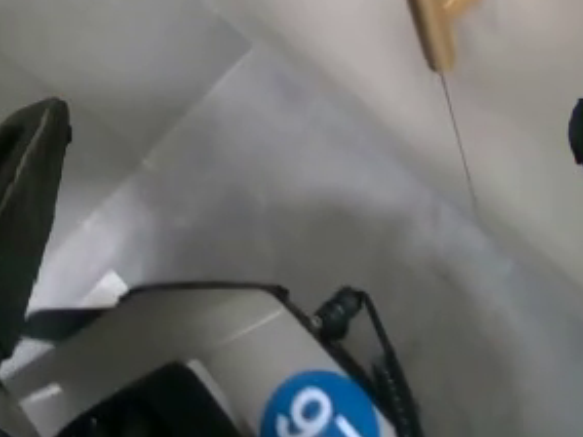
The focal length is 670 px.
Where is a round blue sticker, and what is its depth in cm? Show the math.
Pixel: (321, 433)
Opposite edges: (261, 428), (378, 428)
Apparent size = 378 − 261 = 117 px
Real size ≈ 9.7 cm
Distance from the camera = focal length × real size / apparent size = 670 × 9.7 / 117 = 55.5 cm
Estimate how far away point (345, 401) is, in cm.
54.4
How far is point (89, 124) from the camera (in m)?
0.843
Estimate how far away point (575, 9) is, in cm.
18.0
